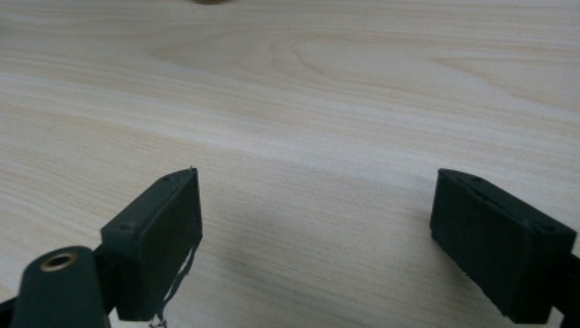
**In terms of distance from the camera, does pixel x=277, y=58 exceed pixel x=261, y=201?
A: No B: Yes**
B

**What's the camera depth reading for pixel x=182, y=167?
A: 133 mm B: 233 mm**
A

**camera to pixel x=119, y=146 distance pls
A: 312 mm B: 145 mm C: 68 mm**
B

